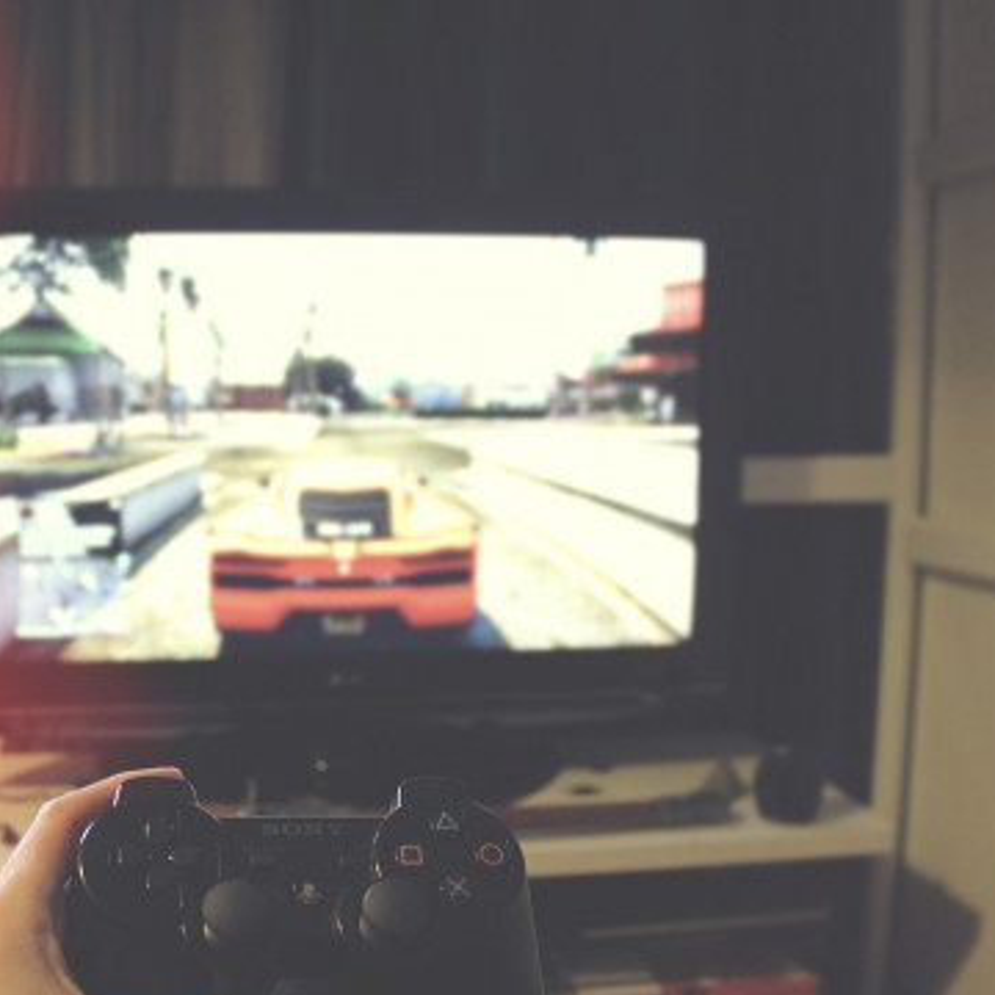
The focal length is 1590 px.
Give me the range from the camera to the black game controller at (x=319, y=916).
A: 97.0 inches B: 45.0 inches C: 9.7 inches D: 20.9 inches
D
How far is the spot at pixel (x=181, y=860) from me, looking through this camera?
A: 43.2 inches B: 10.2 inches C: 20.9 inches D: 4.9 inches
C
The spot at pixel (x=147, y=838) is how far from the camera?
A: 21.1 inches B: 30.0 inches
A
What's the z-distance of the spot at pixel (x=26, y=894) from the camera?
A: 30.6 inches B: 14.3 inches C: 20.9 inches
C
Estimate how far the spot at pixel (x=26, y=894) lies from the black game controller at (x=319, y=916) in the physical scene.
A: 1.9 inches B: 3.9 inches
B
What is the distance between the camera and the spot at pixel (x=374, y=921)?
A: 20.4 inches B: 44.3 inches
A
